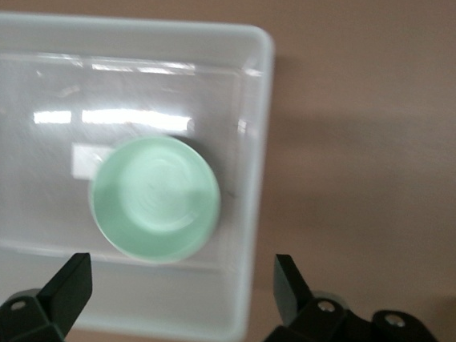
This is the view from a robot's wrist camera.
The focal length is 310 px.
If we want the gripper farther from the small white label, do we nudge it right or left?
right
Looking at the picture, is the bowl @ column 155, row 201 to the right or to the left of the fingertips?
left
